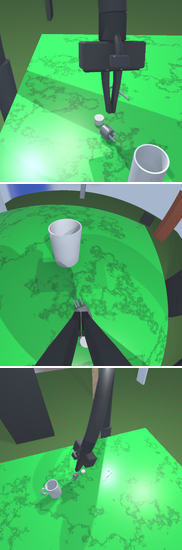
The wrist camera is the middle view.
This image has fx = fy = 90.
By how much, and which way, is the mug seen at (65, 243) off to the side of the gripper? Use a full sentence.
The horizontal offset in the image from the tool tip to the mug seen at (65, 243) is 2.7 cm left.
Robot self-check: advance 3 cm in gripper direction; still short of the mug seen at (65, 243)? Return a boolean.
true
